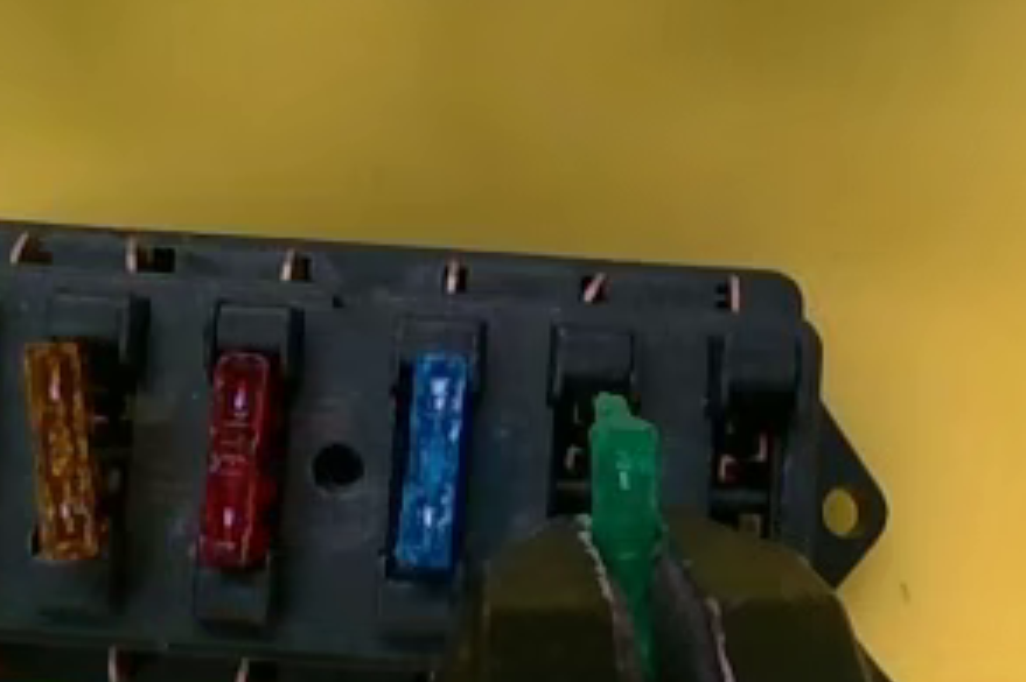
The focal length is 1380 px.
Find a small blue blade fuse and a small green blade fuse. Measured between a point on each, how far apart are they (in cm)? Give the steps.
Small blue blade fuse: at (425, 533), depth ≈ 11.9 cm
Small green blade fuse: at (628, 456), depth ≈ 9.9 cm
Offset across the image ≈ 1.7 cm
Depth offset = 11.9 − 9.9 = 2.0 cm
Distance = √(offset across the image² + depth offset²) = √(1.7² + 2.0²) = 2.6 cm
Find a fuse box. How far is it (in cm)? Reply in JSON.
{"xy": [169, 466], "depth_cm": 12.7}
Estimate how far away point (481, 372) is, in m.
0.125
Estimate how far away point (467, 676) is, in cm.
7.6
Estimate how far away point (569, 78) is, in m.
0.156
